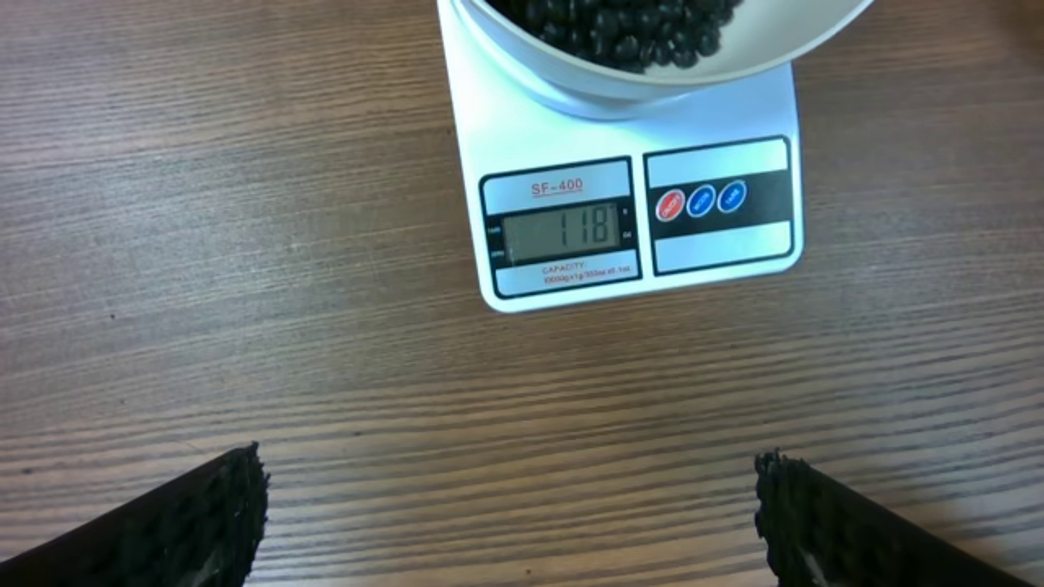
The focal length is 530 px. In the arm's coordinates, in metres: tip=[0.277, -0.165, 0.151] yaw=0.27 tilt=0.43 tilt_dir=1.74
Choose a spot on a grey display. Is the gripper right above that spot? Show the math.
Grey display: at (561, 233)
Going straight down, the gripper lands at: (505, 354)
Gap right in the image ~ 0.024 m
Gap up in the image ~ 0.058 m
Image right, in the arm's axes = (cos(yaw), sin(yaw)) = (cos(0.27), sin(0.27)) = (0.964, 0.267)
Image up, in the arm's axes = (-sin(yaw), cos(yaw)) = (-0.267, 0.964)
Move = gap right * image right + gap up * image up = 0.024 * (0.964, 0.267) + 0.058 * (-0.267, 0.964) = (0.008, 0.062) m
Goal = tip + move = (0.277, -0.165) + (0.008, 0.062) = (0.285, -0.103) m
Length of the move = sqrt(0.008**2 + 0.062**2) = 0.063 m
Lined up (within 0.02 m)? 0.063 >= 0.02, so no
